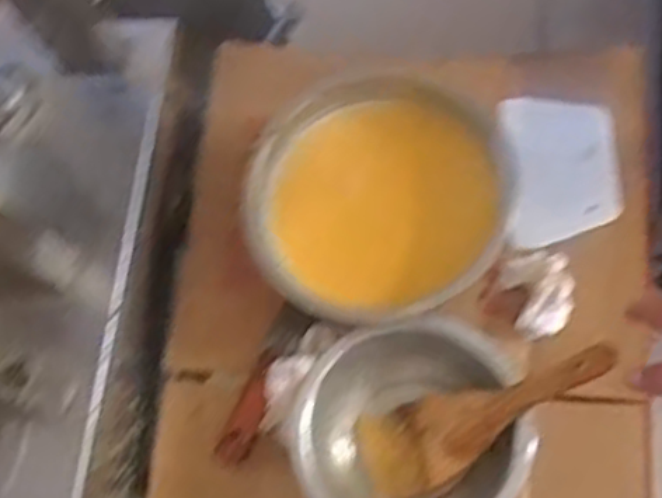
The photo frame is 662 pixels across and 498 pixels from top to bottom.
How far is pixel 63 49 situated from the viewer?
800 millimetres

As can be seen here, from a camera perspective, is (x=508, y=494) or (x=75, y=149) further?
(x=75, y=149)

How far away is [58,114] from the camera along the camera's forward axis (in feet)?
2.710

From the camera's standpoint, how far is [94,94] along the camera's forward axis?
0.831 metres

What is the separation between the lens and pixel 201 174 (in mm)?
915

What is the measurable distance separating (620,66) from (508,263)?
0.688 feet

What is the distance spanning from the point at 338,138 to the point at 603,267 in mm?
264

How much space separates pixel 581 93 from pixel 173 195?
40.1cm

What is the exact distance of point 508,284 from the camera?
2.606 feet

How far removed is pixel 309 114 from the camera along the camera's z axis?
0.823 meters

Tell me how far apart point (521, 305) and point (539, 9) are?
129.5 centimetres

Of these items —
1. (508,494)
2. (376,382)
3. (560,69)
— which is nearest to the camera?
(508,494)

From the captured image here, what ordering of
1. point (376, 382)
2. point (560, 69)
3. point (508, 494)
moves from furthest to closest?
point (560, 69)
point (376, 382)
point (508, 494)

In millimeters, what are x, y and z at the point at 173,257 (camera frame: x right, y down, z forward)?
(-149, 8, 864)

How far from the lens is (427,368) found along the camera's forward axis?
77.0cm

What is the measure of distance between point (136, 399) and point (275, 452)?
12.9 centimetres

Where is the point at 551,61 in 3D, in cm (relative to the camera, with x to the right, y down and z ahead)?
(21.5, -18.3, 86.9)

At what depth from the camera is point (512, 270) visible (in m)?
0.797

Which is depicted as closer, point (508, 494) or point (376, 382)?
point (508, 494)

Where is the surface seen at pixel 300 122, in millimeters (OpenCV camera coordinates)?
(-27, -115, 824)

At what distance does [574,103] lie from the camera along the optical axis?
2.819ft

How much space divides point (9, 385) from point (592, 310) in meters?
0.485
